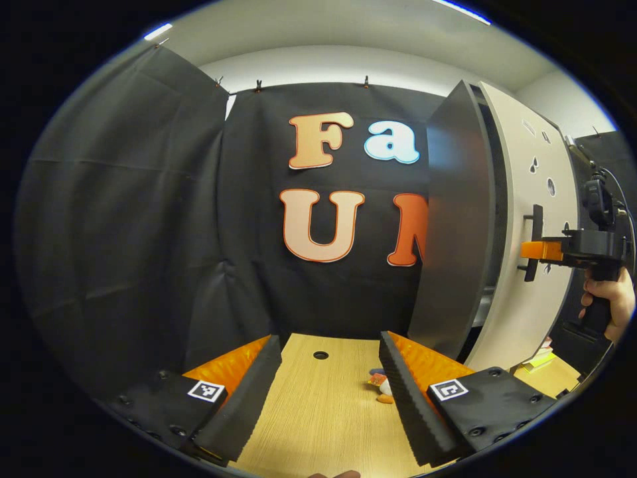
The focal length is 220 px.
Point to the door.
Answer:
[528,318]

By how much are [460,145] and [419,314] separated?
57.8 centimetres

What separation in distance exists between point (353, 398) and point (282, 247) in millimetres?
677

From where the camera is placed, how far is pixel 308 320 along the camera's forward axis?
0.86m

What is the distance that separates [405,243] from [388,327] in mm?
421

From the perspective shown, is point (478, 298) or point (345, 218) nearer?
point (478, 298)

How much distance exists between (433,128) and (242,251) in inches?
35.27

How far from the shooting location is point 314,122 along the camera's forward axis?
0.81 m

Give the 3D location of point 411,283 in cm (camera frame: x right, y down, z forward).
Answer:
(37.4, 20.2, 77.8)

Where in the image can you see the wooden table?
(316, 418)

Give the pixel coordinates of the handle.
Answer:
(537, 223)

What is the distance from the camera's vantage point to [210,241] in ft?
2.45

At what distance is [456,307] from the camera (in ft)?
1.25

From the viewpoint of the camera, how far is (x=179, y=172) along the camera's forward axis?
60.4 cm

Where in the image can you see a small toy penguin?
[383, 388]

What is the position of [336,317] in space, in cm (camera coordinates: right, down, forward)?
(7.5, 37.4, 83.8)

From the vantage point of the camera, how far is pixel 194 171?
2.214 ft

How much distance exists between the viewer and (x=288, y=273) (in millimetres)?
865

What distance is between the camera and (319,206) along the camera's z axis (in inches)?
32.28

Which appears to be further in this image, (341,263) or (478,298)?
(341,263)

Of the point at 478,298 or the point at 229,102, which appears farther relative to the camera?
the point at 229,102
